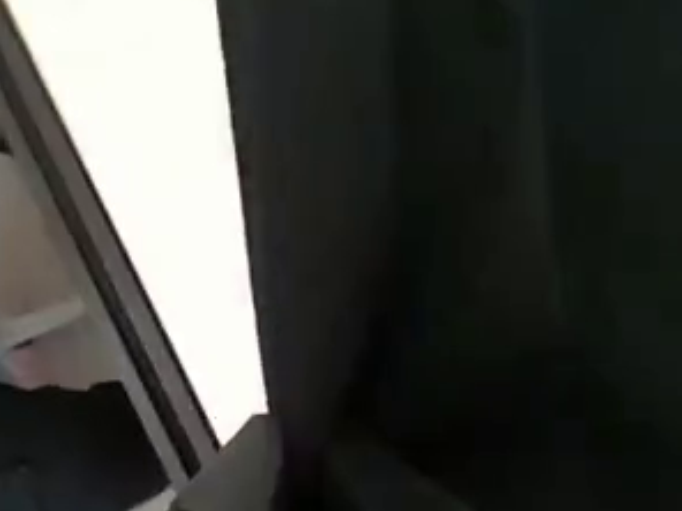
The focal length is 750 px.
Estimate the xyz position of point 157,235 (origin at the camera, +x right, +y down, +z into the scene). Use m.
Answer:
(-0.051, -0.005, 0.202)

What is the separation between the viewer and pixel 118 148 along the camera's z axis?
0.669 ft

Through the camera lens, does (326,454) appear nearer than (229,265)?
Yes

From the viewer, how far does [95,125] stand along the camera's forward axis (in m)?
0.205

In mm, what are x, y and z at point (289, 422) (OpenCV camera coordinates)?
(-7, 21, 94)

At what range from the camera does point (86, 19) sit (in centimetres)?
20.6

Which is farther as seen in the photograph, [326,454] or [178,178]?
[178,178]

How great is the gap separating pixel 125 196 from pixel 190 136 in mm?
25

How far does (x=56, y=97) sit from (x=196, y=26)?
47 millimetres

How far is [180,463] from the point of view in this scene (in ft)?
0.664

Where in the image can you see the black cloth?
(286, 422)

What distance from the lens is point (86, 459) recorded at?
0.632m

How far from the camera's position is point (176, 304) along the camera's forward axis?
7.88 inches

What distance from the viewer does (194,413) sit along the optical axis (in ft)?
0.656

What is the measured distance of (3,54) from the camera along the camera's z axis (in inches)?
8.35

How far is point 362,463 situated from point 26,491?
23.64 inches

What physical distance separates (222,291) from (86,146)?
0.191 feet
